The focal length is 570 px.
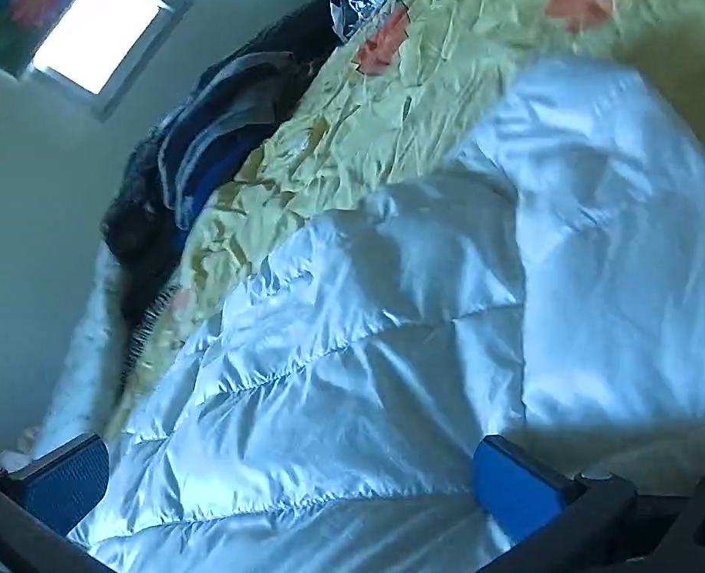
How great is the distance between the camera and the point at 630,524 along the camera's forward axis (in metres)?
0.081

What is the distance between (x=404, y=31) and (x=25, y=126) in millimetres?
1833

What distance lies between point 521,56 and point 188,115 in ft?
1.893

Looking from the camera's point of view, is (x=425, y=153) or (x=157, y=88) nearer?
(x=425, y=153)

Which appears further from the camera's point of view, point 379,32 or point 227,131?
point 227,131

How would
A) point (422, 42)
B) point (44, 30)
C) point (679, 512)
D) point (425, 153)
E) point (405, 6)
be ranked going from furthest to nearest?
point (44, 30) → point (405, 6) → point (422, 42) → point (425, 153) → point (679, 512)

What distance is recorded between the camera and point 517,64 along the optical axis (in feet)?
1.002

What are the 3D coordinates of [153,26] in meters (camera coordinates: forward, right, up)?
(2.018, -0.767, 1.041)

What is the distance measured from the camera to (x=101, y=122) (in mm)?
1952

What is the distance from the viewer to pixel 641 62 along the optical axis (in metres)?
0.215

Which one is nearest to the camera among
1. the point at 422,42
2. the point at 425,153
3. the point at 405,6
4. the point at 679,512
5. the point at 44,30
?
the point at 679,512

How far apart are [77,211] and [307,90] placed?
5.019 feet

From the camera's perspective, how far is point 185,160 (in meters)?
0.793

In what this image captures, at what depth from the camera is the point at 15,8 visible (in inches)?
68.21

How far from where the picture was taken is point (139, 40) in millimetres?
2001

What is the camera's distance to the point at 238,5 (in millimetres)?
2127

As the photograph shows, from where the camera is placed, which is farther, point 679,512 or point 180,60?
point 180,60

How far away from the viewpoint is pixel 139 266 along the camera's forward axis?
1.054 m

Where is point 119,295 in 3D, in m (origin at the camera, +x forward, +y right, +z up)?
(1.036, -0.443, -0.015)

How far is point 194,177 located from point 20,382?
5.210 feet

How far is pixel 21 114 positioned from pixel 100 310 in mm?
1269

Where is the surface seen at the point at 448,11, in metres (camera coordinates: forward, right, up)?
(0.431, 0.083, 0.225)

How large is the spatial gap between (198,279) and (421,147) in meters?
0.341
